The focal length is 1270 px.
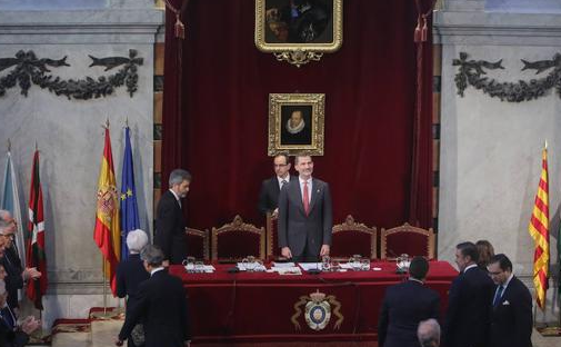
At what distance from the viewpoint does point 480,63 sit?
1396cm

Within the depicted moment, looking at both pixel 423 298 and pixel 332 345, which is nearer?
pixel 423 298

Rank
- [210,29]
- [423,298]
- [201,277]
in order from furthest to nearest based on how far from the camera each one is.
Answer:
[210,29] → [201,277] → [423,298]

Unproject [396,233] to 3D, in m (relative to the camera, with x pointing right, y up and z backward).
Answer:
(1.25, -0.64, -13.63)

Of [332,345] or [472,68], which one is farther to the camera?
[472,68]

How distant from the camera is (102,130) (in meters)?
13.7

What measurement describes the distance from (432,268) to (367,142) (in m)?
2.40

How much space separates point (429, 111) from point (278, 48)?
70.4 inches

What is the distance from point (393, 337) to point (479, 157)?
16.2 ft

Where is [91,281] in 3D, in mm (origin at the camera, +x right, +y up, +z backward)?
(-2047, -1174, -13756)

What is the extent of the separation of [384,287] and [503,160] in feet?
10.7

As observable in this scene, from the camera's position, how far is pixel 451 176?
14.1 m

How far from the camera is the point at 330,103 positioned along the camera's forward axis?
1387 cm

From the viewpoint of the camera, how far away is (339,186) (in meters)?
13.9

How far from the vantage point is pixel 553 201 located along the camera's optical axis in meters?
14.2

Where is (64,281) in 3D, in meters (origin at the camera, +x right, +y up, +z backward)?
(-2.33, -1.17, -13.73)

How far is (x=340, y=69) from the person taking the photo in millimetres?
13852

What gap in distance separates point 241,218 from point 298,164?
1.52 metres

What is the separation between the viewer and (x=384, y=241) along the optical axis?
13273 mm

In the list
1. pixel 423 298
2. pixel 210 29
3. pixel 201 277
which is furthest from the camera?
pixel 210 29

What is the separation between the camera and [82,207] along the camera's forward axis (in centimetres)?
1370

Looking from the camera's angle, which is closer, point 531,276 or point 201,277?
point 201,277

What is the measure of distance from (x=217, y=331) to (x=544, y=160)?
455 centimetres
